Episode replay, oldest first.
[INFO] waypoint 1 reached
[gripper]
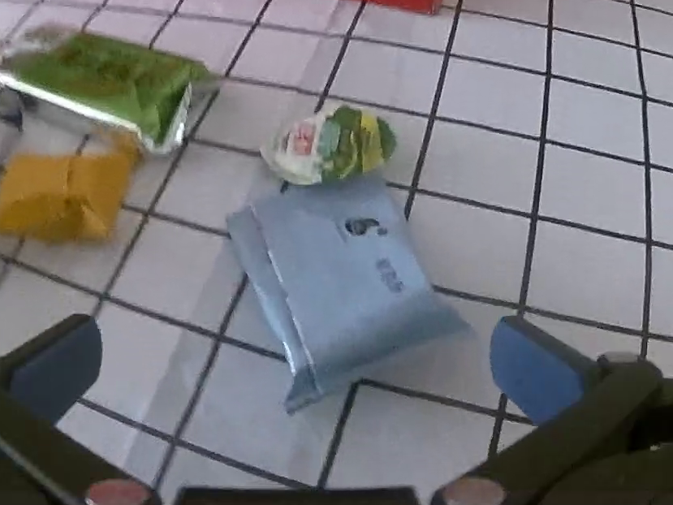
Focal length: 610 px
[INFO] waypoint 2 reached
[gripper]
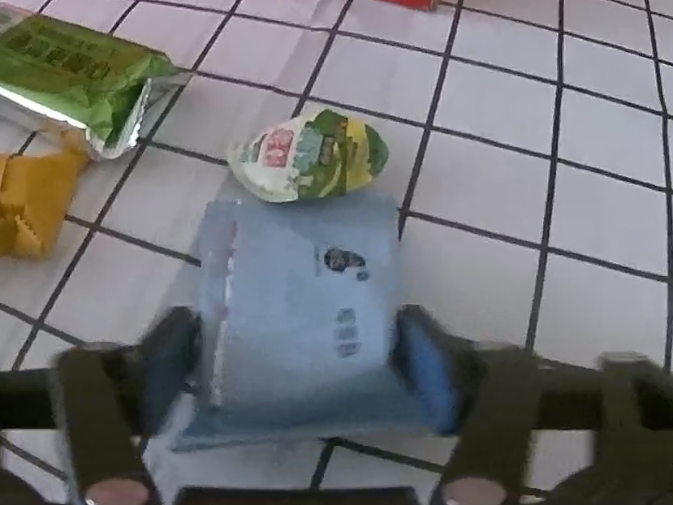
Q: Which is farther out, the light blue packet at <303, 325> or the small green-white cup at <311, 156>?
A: small green-white cup
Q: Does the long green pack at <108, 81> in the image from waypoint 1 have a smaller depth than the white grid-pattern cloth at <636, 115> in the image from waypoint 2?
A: no
